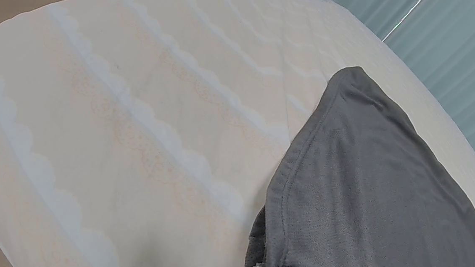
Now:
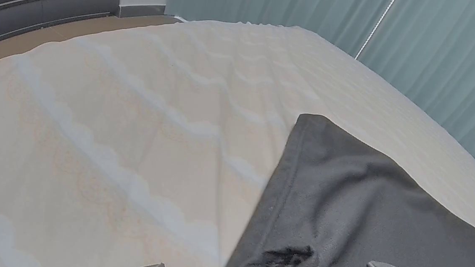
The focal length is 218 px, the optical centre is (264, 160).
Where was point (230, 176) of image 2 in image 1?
[289, 105]
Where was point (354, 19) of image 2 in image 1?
[386, 3]
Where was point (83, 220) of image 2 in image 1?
[202, 110]
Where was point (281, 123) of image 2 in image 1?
[321, 78]
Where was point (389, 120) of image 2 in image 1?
[402, 99]
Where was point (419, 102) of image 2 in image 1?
[435, 94]
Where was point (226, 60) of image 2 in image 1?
[278, 24]
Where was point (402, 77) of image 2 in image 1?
[423, 66]
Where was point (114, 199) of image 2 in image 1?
[220, 102]
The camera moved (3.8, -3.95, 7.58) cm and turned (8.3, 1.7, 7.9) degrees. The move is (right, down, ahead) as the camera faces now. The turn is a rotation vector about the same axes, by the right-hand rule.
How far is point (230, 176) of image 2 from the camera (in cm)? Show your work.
In image 1: (289, 105)
Lens distortion: small
With the camera's turn undone = (289, 105) rotated by (-8.3, -1.7, -7.9) degrees = (276, 135)
Disparity in x = 276 - 230 = 46 px
Pixels from centre = 276 - 264 = 12 px
Depth = (focal length * move right - pixels from centre * move ahead) / disparity = (218 * 3.8 - 12 * 7.58) / 46 = (828.4 - 90.96) / 46 = 737.44 / 46 = 16.0 cm
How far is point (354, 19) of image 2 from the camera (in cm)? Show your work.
In image 1: (386, 3)
Lens distortion: too large to triangulate
Depth: about 119.6 cm
